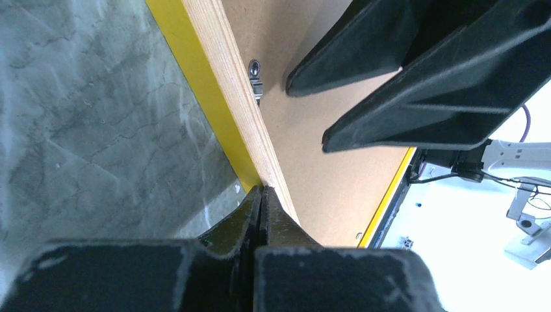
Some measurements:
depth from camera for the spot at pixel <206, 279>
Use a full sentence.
From the viewpoint of this photo, the spot at pixel <206, 279> is 4.0 centimeters away.
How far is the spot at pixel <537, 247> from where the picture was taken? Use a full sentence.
The range from the camera to the spot at pixel <537, 247> is 81.2 centimeters.
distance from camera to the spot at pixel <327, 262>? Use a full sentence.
In this image, the depth of the spot at pixel <327, 262> is roughly 3.3 centimeters.
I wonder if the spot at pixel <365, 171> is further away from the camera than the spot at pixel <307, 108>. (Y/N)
Y
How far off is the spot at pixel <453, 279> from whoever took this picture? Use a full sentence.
Looking through the camera, the spot at pixel <453, 279> is about 95.7 centimeters away.
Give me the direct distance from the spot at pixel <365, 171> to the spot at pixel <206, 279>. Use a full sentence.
A string stretched from the spot at pixel <365, 171> to the spot at pixel <206, 279> would measure 30.2 centimeters.
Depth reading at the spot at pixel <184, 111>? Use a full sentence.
By my estimate, the spot at pixel <184, 111> is 11.8 centimeters from the camera.
